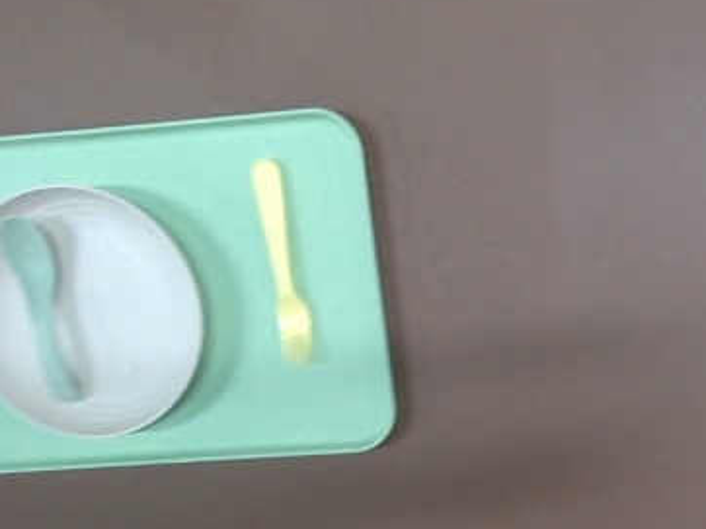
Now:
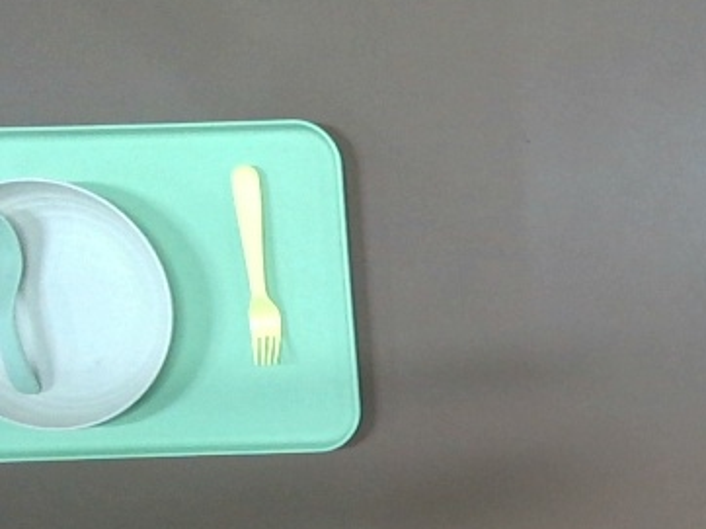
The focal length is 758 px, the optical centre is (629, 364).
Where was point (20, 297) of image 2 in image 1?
[55, 304]
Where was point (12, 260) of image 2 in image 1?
[44, 267]
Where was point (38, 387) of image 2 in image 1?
[78, 394]
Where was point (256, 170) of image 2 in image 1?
[277, 164]
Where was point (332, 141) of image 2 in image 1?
[352, 129]
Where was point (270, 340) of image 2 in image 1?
[300, 339]
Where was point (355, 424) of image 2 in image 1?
[391, 423]
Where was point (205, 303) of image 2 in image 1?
[235, 303]
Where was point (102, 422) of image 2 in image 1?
[143, 427]
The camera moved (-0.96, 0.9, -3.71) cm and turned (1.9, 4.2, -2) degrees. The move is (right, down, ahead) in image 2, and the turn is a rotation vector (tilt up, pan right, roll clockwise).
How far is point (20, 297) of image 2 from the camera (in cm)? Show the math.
Same point in image 1: (55, 304)
Lens distortion: too large to triangulate
Depth ≈ 60.2 cm
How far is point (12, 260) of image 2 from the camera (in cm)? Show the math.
Same point in image 1: (44, 267)
Lens distortion: too large to triangulate
Depth ≈ 58.9 cm
